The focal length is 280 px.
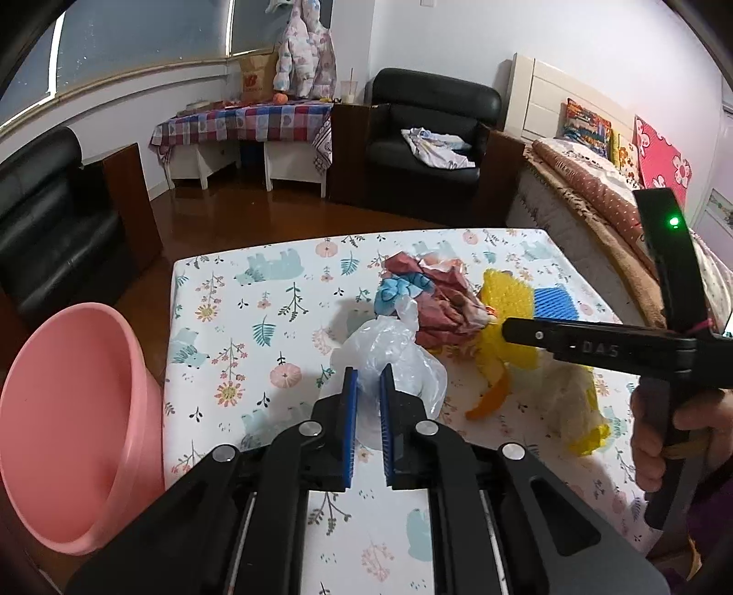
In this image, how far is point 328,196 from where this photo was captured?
56.56 inches

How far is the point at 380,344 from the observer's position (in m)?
0.128

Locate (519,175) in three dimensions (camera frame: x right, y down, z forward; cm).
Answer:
(70.6, -59.2, 108.6)

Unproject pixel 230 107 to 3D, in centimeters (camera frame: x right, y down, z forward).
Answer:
(-82.7, -117.2, 124.4)

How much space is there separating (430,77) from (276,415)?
6.250 ft

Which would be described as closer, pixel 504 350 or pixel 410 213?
pixel 504 350

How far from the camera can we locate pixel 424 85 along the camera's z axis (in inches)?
51.87

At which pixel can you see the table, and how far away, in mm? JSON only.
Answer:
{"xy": [256, 294], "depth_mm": 246}

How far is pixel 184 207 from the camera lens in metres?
1.383

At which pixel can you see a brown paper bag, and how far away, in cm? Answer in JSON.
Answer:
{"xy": [254, 80], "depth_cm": 123.3}

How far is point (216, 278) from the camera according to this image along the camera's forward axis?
248mm

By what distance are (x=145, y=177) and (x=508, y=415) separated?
2204mm

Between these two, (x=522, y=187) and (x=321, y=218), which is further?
(x=321, y=218)

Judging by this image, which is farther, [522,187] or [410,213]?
[410,213]

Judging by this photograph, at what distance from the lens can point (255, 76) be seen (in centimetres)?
121.2

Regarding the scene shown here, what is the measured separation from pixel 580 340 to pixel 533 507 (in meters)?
0.109

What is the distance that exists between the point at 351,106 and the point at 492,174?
71.7 cm

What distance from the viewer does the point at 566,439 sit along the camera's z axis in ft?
0.522

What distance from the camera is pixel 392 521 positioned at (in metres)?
0.131

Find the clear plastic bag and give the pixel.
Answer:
(399, 361)
